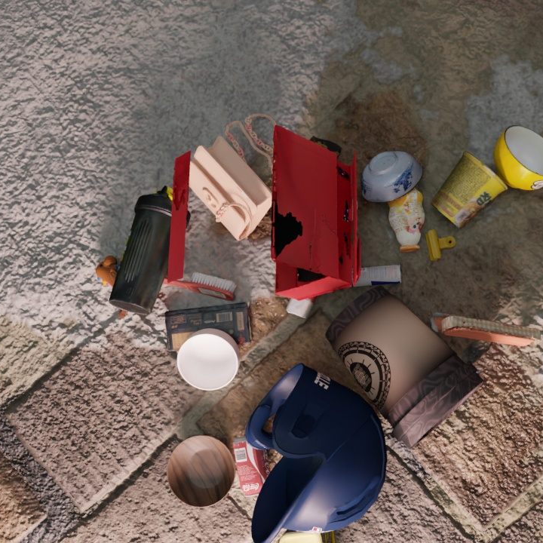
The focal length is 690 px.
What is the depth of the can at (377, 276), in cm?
120.6
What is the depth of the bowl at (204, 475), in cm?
118.6
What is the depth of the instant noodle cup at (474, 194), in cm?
118.6
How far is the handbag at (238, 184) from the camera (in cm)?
124.6
